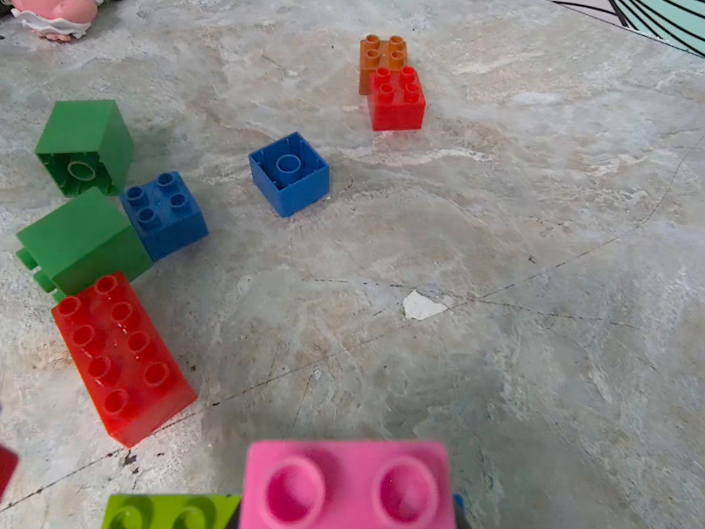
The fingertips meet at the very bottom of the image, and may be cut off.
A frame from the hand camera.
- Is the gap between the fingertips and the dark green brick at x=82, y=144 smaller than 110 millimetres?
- no
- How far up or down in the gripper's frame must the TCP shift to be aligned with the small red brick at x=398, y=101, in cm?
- up by 4.8 centimetres
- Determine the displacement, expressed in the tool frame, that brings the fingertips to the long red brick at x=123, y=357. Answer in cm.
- left by 8.9 centimetres, down by 2.6 centimetres and forward by 8.2 centimetres
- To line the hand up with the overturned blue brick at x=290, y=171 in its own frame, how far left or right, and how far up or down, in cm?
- left by 2.7 centimetres and up by 2.2 centimetres
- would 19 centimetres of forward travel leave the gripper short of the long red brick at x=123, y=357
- no
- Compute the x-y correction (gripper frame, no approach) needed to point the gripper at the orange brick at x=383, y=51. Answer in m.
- right by 0.030 metres and up by 0.073 metres
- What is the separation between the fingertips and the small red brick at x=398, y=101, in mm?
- 234 millimetres
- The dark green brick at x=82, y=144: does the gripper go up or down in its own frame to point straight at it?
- up
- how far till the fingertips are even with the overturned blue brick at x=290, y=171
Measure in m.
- 0.171 metres
